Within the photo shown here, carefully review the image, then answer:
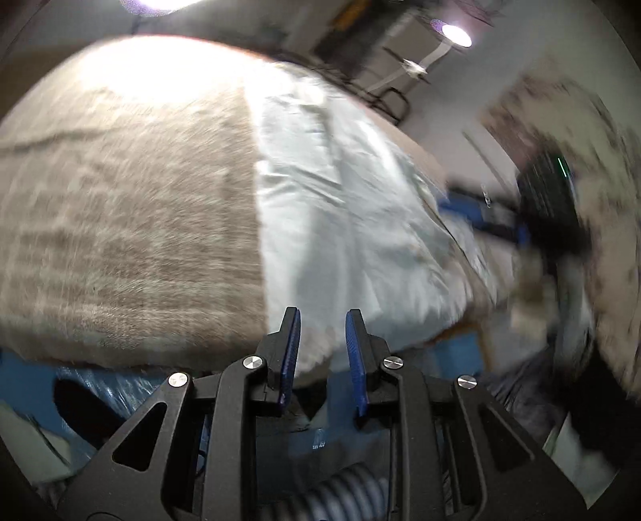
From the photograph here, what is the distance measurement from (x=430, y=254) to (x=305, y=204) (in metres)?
0.207

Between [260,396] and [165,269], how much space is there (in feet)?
0.403

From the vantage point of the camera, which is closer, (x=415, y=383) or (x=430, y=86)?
(x=415, y=383)

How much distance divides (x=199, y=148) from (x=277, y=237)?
0.123 m

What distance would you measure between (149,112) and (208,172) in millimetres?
127

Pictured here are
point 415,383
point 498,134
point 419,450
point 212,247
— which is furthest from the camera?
point 498,134

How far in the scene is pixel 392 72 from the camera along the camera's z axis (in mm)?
1347

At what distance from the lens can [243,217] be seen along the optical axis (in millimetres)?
200

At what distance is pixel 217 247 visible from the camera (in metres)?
0.176

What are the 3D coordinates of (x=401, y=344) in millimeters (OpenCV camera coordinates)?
(87, 98, 243)

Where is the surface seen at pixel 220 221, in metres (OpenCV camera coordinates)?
(-0.081, -0.026, 0.188)

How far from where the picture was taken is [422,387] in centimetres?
6.2

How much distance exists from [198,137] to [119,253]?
14.8 centimetres

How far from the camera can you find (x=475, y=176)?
45.21 inches

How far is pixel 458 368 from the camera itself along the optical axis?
30.99 inches

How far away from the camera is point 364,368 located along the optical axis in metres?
0.074

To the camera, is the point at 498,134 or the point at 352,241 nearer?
the point at 352,241

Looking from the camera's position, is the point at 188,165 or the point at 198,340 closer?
the point at 198,340

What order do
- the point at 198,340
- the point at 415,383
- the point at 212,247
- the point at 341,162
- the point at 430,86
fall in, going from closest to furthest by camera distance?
the point at 415,383
the point at 198,340
the point at 212,247
the point at 341,162
the point at 430,86

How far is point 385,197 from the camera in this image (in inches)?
13.78

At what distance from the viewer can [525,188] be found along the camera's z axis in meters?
0.210

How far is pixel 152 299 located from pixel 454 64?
2.130m

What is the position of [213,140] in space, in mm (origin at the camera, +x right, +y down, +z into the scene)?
(-112, -119, 220)
